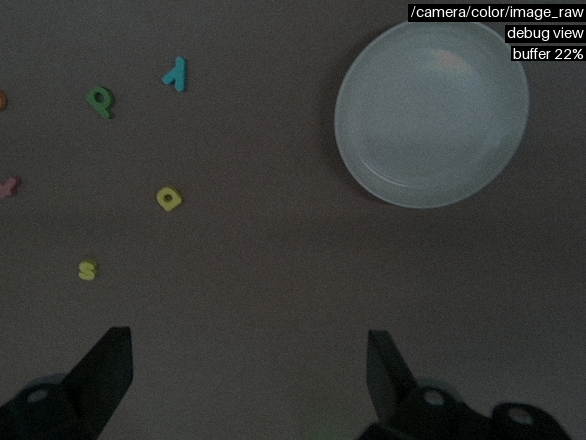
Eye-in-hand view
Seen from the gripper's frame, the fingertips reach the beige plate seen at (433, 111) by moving 17.9 cm to the right, 11.5 cm up and 28.2 cm forward.
